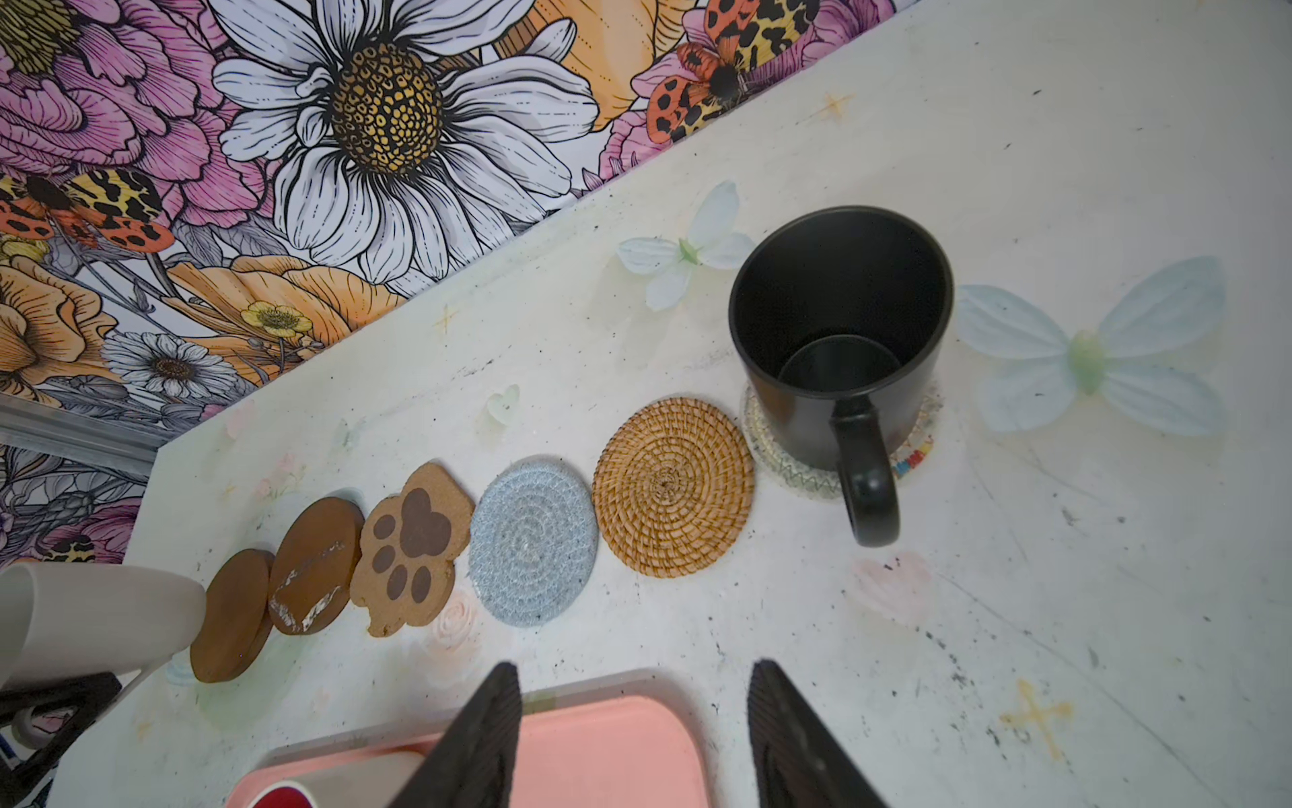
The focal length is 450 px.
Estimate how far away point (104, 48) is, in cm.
30.5
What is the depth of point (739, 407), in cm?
28.8
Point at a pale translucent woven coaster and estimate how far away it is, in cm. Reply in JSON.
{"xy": [809, 481], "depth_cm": 25.1}
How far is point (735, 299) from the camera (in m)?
0.195
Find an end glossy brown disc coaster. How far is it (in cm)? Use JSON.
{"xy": [675, 466], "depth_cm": 28.7}
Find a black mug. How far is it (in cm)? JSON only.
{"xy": [845, 290], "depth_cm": 22.3}
